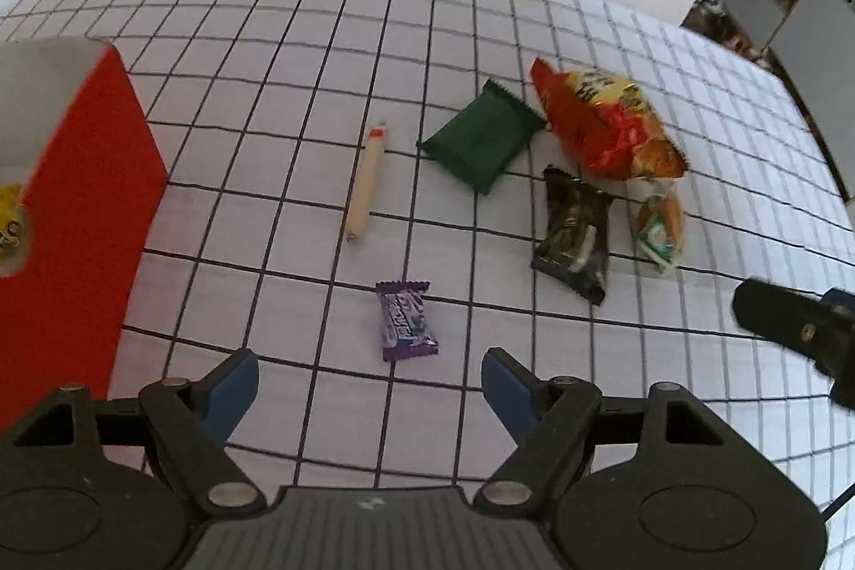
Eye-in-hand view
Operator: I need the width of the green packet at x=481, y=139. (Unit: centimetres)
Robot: About 4.6 cm
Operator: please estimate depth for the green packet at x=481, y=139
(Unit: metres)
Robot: About 0.288 m
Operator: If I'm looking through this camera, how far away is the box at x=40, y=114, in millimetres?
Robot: About 218 mm
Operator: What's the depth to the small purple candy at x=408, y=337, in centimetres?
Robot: About 22.8 cm
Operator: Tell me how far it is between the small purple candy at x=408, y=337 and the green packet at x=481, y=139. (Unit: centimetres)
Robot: About 13.8 cm
